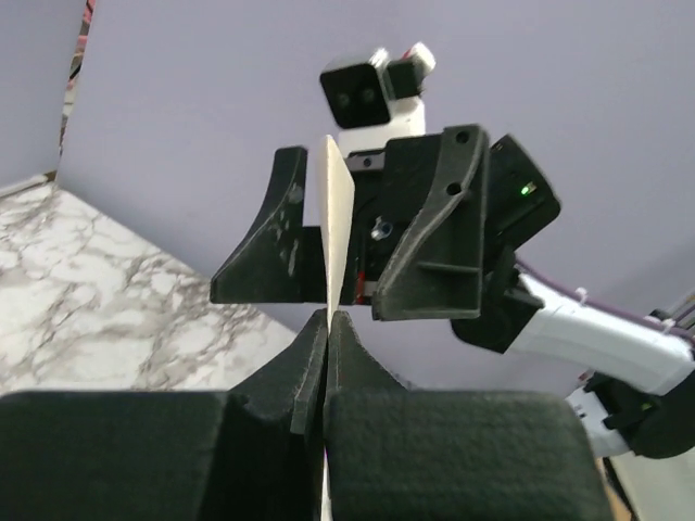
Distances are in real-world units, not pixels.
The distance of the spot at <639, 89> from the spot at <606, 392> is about 402 mm.
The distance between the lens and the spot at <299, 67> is 637 mm.
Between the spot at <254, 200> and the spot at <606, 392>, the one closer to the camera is the spot at <606, 392>.
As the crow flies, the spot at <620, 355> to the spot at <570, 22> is 430 mm.
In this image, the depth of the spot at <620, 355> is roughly 380 mm.
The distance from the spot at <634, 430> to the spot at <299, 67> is 625 mm.
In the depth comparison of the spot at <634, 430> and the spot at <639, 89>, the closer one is the spot at <634, 430>.
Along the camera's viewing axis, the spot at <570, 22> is 543 mm out.
